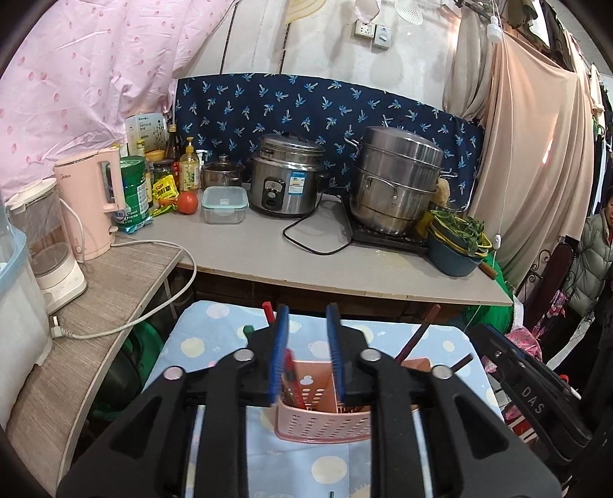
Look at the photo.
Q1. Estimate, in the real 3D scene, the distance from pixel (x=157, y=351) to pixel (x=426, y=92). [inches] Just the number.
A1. 58.7

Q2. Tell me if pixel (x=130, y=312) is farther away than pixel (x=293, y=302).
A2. no

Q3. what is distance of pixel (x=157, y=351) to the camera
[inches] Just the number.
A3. 20.0

